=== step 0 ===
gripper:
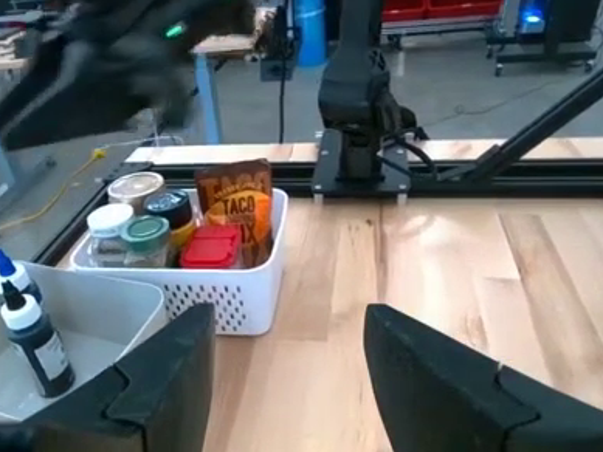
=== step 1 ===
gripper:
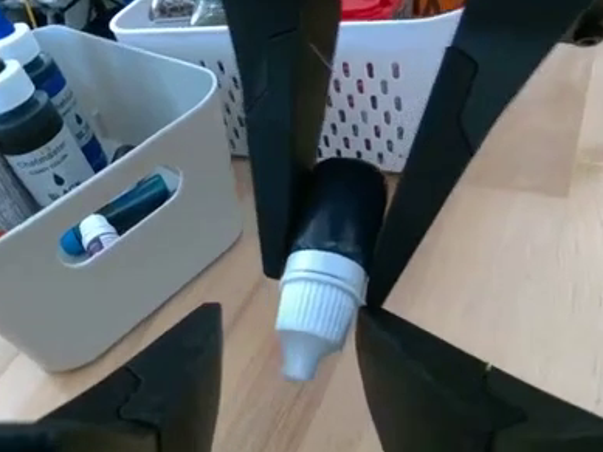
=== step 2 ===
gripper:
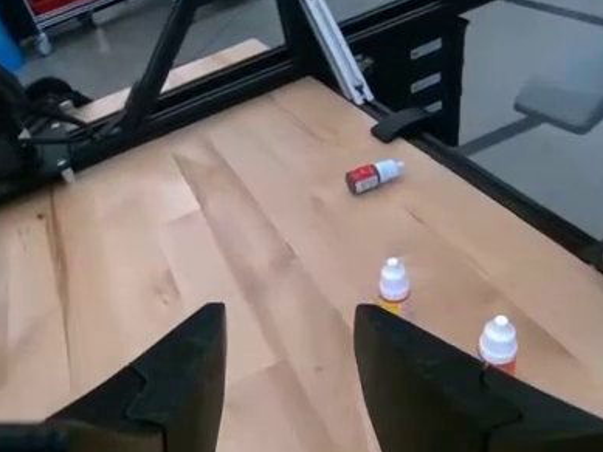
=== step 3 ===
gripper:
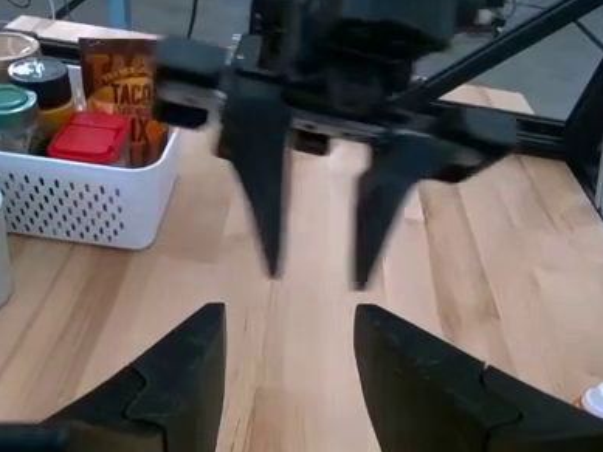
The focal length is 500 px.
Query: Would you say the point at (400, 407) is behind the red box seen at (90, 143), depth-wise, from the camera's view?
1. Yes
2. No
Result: 2
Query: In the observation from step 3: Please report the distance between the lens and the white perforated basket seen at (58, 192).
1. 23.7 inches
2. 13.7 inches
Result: 2
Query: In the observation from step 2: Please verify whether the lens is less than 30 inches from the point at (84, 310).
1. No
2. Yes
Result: 2
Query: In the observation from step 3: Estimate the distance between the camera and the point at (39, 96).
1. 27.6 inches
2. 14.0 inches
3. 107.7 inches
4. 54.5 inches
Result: 2
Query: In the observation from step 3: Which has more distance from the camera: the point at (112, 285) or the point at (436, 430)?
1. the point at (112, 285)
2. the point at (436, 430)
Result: 1
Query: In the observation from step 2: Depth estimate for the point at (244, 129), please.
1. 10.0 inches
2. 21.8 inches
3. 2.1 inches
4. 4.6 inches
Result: 2
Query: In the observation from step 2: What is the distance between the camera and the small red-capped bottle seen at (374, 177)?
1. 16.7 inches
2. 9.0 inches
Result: 1
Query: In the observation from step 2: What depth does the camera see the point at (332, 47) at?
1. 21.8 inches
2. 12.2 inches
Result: 1
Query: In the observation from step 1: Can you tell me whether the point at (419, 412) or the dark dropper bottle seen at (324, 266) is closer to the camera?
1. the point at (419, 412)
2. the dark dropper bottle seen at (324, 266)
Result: 1
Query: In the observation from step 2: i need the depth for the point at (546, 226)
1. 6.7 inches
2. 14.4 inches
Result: 2
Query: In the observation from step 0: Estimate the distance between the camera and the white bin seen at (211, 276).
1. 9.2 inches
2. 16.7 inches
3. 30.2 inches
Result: 2
